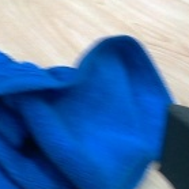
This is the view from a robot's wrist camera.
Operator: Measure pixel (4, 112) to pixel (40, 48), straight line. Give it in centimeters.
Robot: 8.8
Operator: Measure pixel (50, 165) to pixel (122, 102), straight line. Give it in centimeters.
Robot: 6.5
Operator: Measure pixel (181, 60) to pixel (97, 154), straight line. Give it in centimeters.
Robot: 12.4
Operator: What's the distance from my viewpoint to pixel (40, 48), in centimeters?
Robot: 24.7
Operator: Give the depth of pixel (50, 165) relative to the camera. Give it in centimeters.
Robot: 17.3
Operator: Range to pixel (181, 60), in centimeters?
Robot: 26.2
